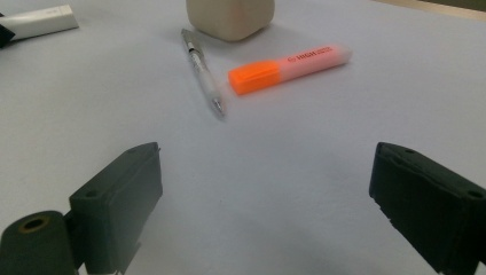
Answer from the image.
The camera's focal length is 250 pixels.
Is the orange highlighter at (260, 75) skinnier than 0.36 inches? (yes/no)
no

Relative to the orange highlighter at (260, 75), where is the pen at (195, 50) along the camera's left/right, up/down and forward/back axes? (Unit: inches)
left by 2.4 inches; up by 1.2 inches; forward by 1.2 inches

